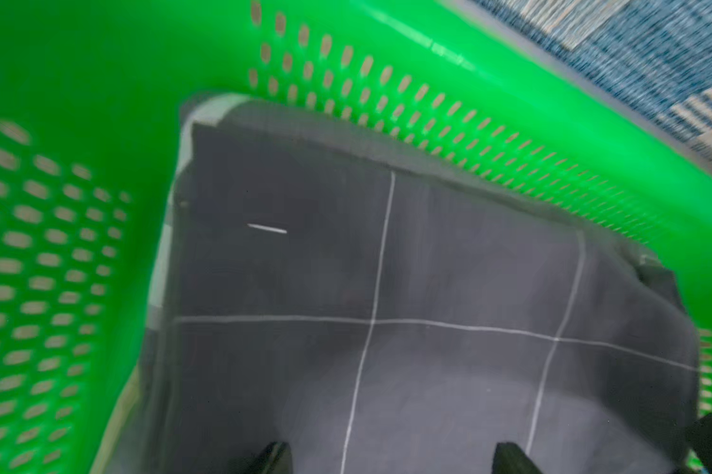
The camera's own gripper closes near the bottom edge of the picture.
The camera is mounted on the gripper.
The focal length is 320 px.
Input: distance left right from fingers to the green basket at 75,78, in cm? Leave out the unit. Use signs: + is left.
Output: +8.7
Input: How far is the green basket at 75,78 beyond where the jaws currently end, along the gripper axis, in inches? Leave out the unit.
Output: 1.5
